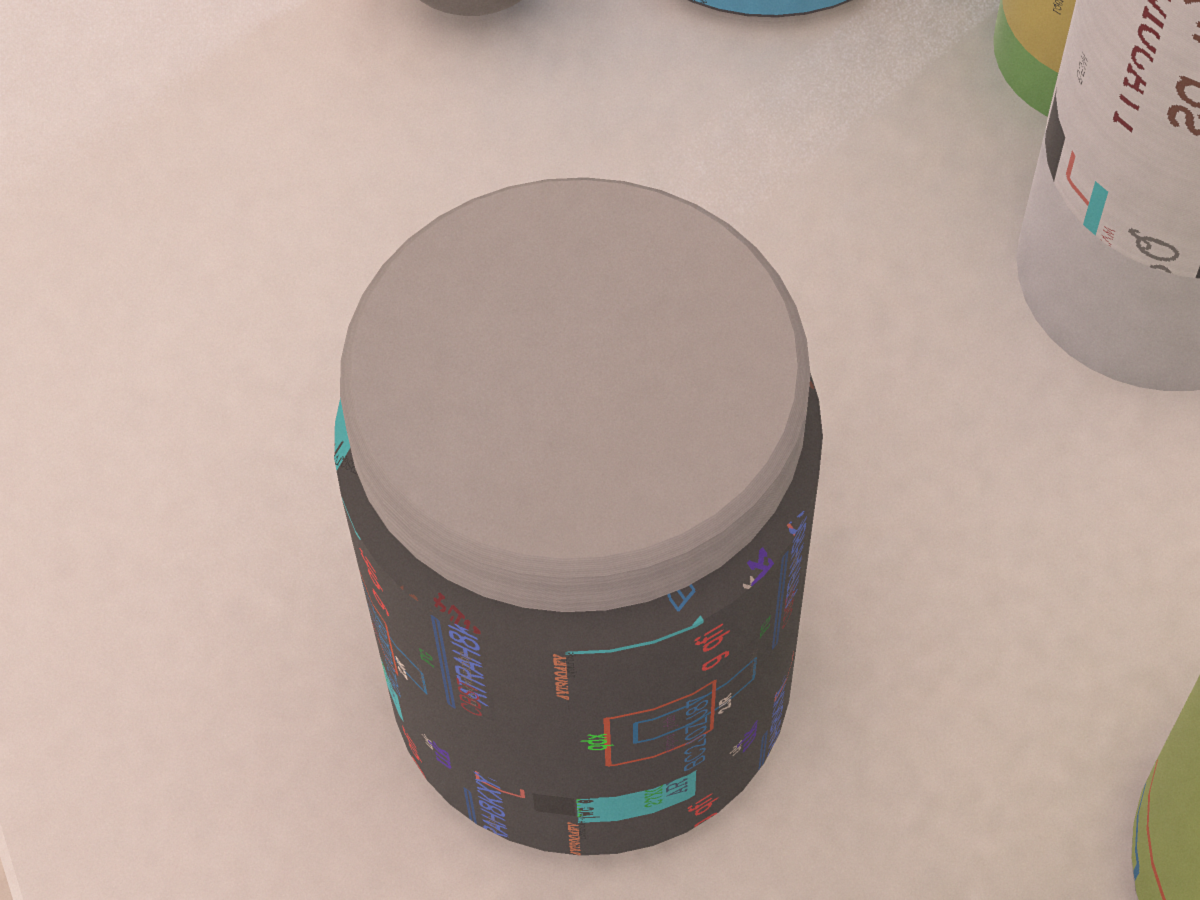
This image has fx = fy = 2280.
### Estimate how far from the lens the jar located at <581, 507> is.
Roughly 0.321 m.

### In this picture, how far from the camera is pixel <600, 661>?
Roughly 0.335 m.

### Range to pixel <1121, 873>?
Roughly 0.409 m.

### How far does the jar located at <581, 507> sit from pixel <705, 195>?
Roughly 0.178 m.

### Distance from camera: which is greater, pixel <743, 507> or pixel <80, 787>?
Pixel <80, 787>.

